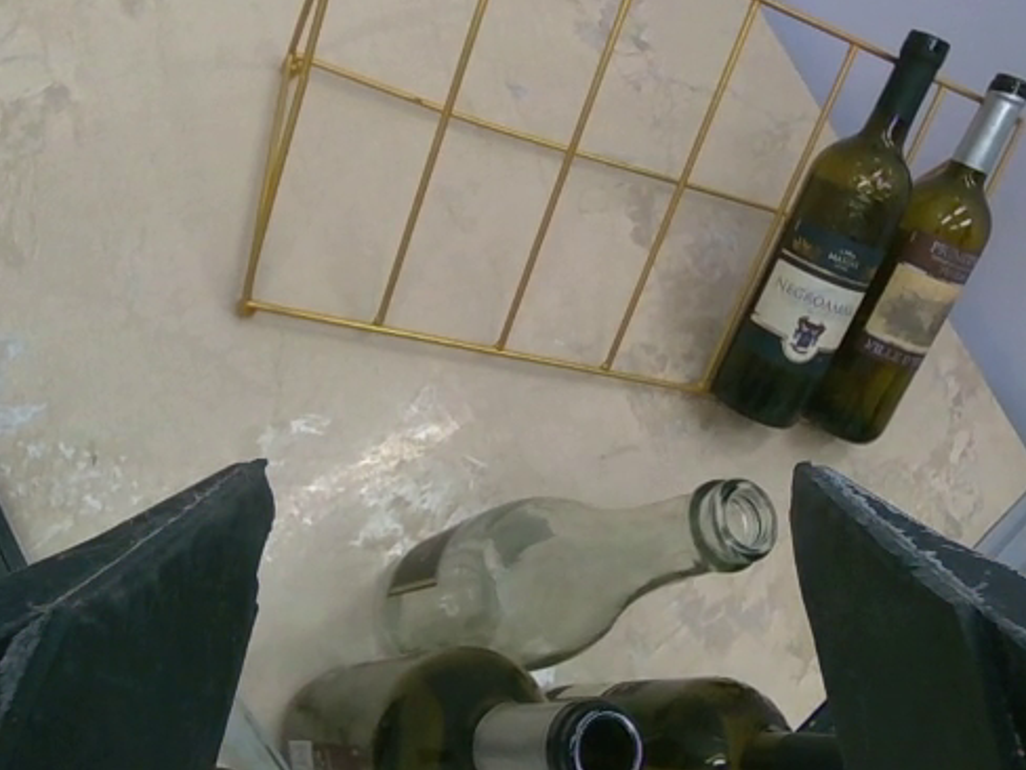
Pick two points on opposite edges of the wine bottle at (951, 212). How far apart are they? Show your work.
True span: about 29.0 cm
Edges: (843, 436), (1017, 78)
Apparent span = sqrt((1017 - 843)^2 + (436 - 78)^2) = 398 px
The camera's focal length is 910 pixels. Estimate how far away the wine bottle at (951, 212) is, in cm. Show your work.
Depth = focal length * true span / apparent span = 910 * 29.0 / 398 = 66.3 cm
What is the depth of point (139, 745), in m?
0.097
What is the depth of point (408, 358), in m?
0.598
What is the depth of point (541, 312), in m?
0.662
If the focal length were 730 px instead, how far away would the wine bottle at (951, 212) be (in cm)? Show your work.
Depth = focal length * true span / apparent span = 730 * 29.0 / 398 = 53.2 cm
